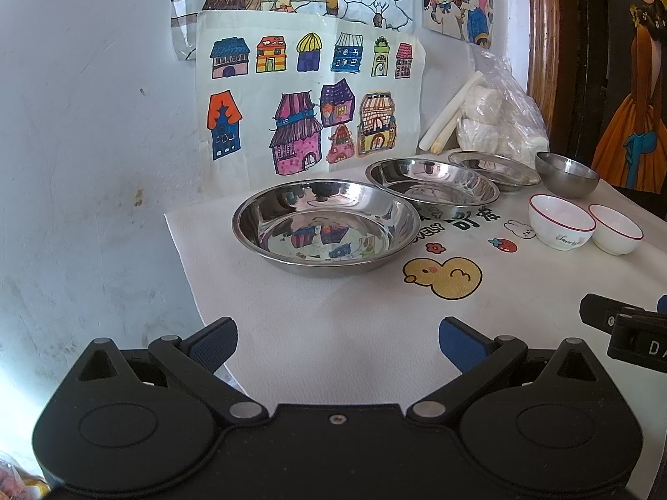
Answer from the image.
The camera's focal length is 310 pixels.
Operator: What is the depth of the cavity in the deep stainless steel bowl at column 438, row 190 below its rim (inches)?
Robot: 0.8
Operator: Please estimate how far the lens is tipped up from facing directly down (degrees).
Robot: 57
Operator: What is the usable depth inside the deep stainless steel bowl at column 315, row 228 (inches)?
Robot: 1.2
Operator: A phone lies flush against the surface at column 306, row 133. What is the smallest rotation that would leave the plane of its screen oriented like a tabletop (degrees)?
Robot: 89
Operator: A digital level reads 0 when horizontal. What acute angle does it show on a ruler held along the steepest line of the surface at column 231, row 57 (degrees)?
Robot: 89
